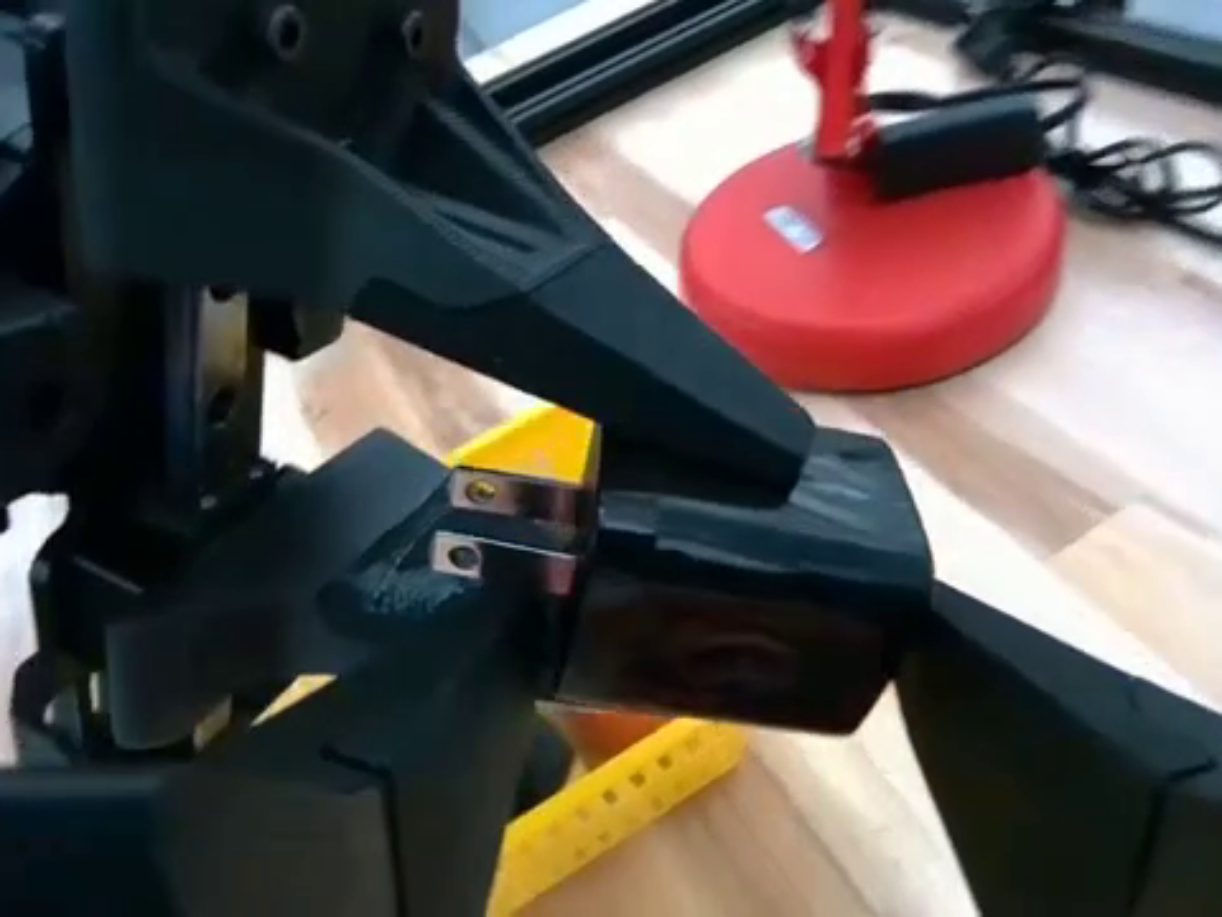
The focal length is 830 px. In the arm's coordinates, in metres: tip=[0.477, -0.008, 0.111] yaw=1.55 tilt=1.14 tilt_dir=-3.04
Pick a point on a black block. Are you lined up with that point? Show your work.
Black block: at (726, 612)
Going straight down, the gripper lands at: (715, 604)
Gap right in the picture ≈ 0.004 m
Gap up in the picture ≈ -0.012 m
Picture right, in the arm's axes = (cos(yaw), sin(yaw)) = (cos(1.55), sin(1.55)) = (0.021, 1.000)
Picture up, in the arm's axes = (-sin(yaw), cos(yaw)) = (-1.000, 0.021)
Move = gap right × picture right + gap up × picture up = 0.004 × (0.021, 1.000) + (-0.012) × (-1.000, 0.021) = (0.012, 0.004) m
Goal = tip + move = (0.477, -0.008) + (0.012, 0.004) = (0.489, -0.004) m
Distance to move = √(0.012² + 0.004²) = 0.013 m
Lined up (within 0.02 m)? 0.013 < 0.02, so yes
